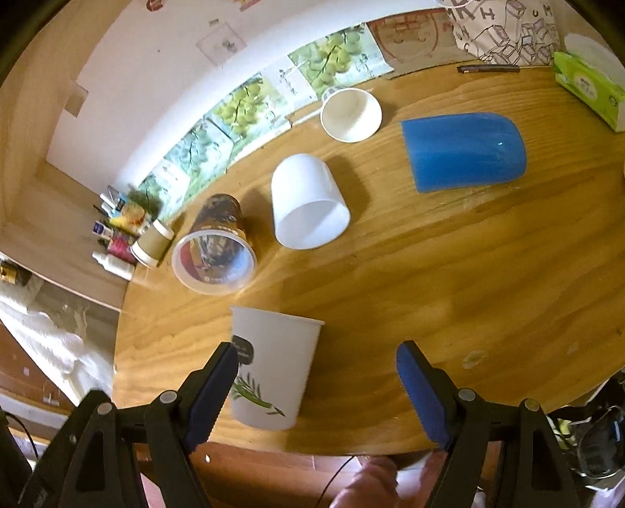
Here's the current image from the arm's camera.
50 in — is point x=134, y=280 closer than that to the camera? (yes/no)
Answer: Yes
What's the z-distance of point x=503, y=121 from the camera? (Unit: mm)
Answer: 135 mm
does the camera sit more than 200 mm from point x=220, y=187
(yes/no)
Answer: Yes
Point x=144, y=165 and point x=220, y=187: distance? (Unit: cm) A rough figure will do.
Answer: 29 cm
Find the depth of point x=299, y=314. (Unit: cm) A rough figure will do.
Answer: 22 cm
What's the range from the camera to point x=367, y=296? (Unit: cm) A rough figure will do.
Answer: 20 cm
